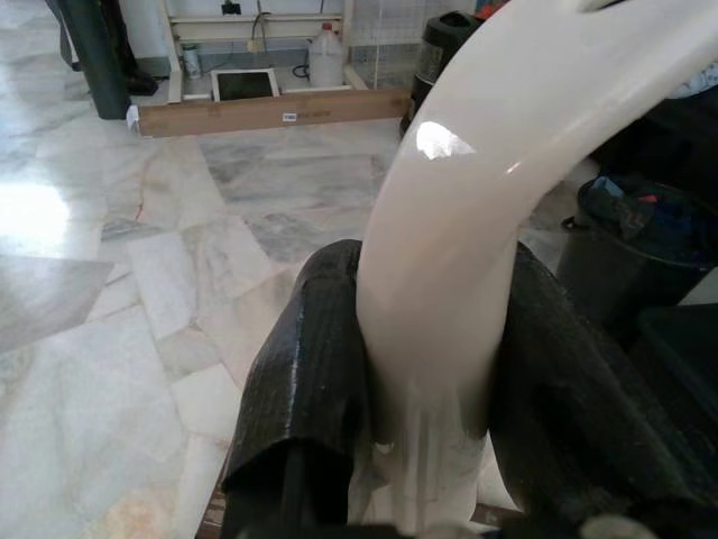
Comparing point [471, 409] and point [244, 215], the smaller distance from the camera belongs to point [471, 409].
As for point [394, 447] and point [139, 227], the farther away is point [139, 227].
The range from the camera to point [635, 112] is 0.084 meters.
